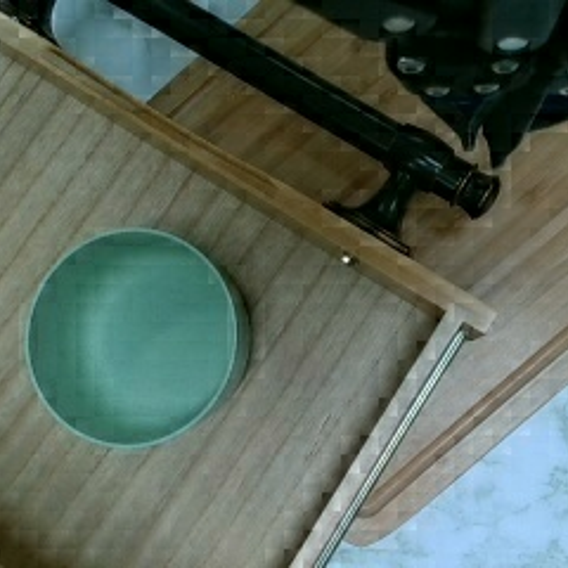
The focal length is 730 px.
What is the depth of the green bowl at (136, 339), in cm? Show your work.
Actual span ~ 11.6 cm
Edges: (74, 248), (191, 424)
Apparent span = sqrt((191 - 74)**2 + (424 - 248)**2) = 211 px
Depth = focal length * actual span / apparent span = 730 * 11.6 / 211 = 40.1 cm
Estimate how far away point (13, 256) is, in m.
0.448
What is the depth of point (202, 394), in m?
0.417
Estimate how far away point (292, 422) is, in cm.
41.6
